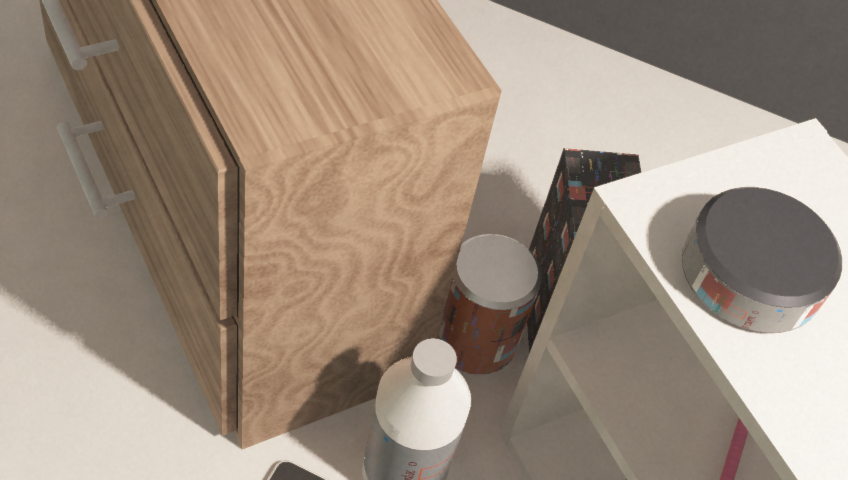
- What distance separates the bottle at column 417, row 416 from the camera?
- 79.9 cm
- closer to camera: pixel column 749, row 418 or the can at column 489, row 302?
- pixel column 749, row 418
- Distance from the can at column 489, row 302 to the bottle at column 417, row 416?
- 13.7 cm
